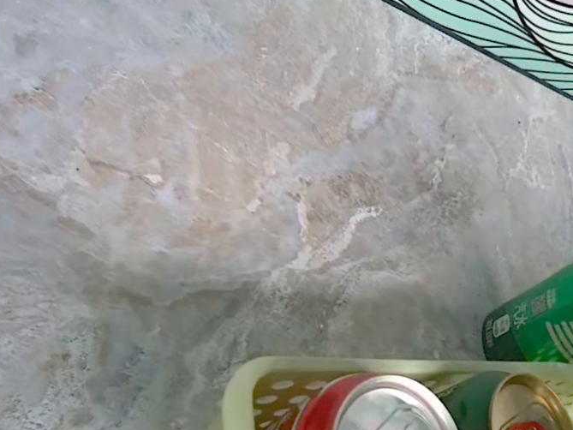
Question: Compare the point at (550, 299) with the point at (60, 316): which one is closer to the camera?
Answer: The point at (60, 316)

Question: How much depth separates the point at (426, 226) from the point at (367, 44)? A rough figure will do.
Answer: 0.07 metres

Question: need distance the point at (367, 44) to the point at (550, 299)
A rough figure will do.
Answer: 0.25 metres

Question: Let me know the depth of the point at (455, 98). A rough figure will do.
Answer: 0.51 metres

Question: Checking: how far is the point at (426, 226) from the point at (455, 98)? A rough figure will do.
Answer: 0.15 metres

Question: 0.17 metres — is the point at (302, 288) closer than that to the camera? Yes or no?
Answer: No

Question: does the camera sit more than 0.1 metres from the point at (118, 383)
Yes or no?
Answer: Yes

